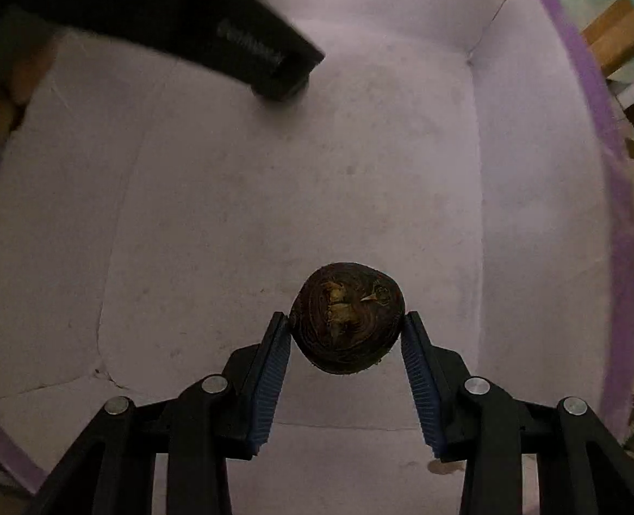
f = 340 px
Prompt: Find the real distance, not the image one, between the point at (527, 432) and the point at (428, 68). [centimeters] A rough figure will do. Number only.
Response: 27

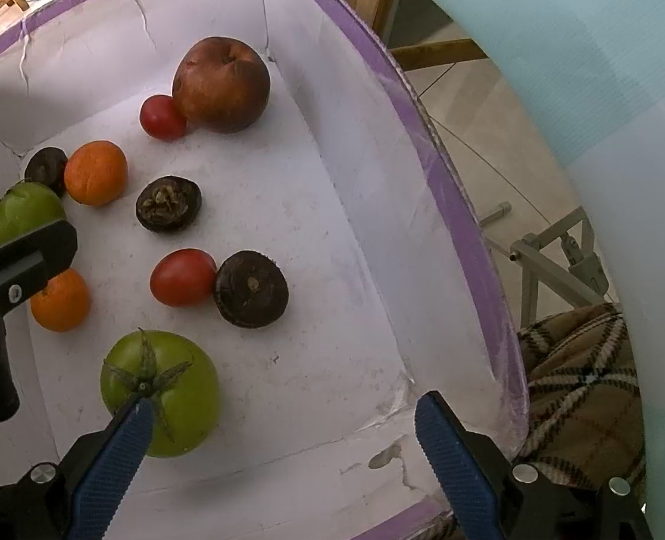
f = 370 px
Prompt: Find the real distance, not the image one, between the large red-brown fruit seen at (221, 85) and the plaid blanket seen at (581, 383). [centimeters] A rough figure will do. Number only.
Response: 26

